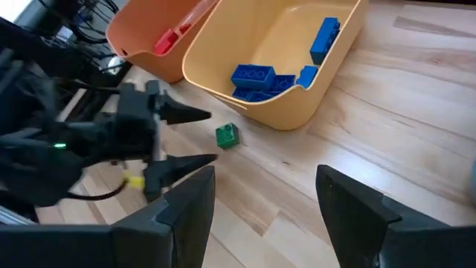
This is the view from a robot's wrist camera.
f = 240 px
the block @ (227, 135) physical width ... 4 centimeters.
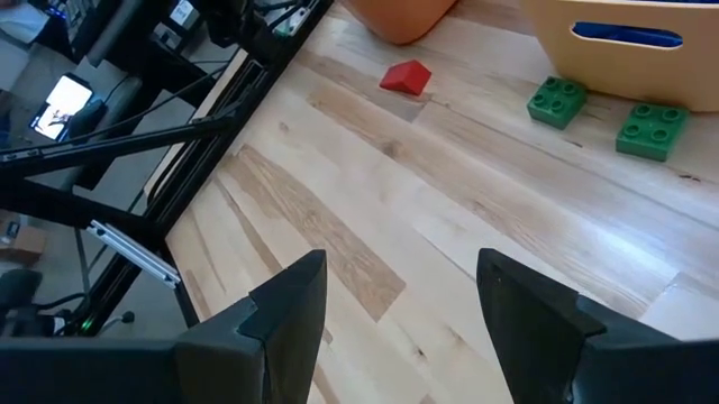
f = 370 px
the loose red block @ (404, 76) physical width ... 4 centimeters.
